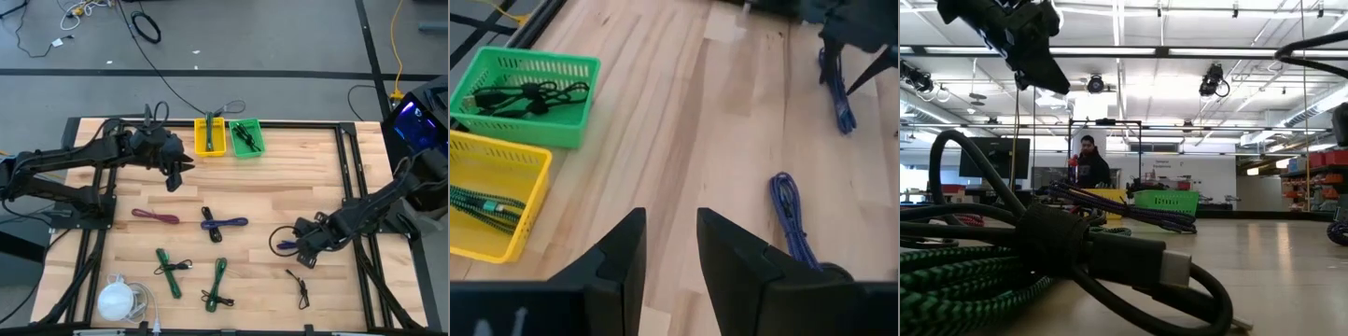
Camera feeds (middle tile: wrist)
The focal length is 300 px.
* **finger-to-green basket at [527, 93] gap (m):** 0.325
